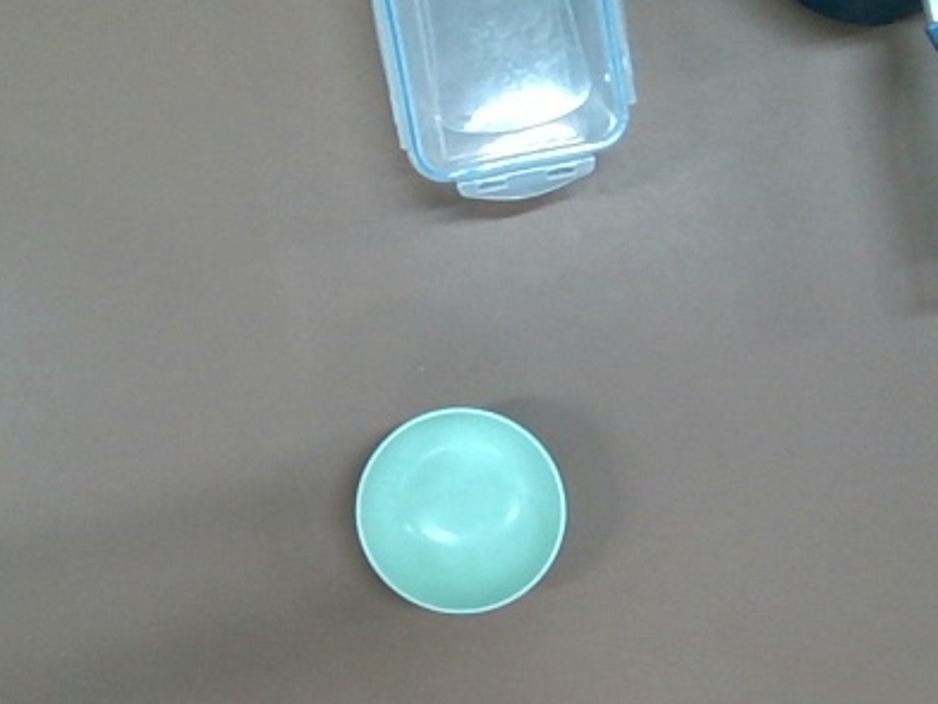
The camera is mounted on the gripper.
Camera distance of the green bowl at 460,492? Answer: Approx. 63.8 cm
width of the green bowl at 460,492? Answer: Approx. 13.9 cm
